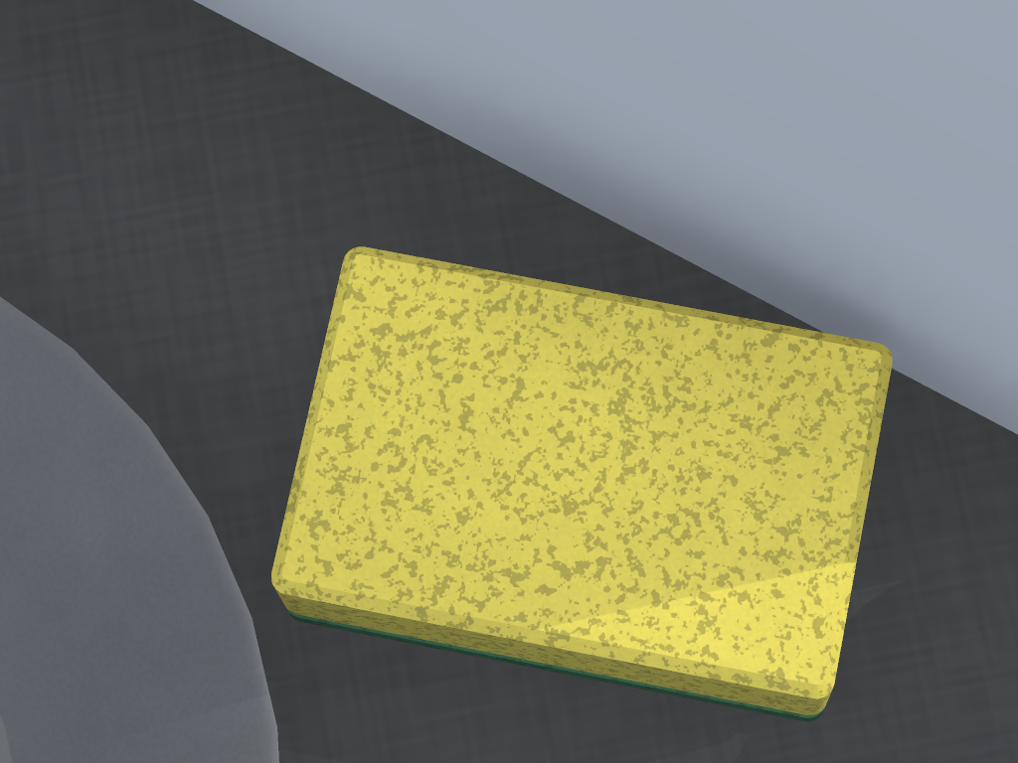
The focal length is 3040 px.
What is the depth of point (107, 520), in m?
0.514
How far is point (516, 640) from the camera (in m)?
0.497
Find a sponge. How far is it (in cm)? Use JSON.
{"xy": [584, 483], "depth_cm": 50.1}
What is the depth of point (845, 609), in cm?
49.5
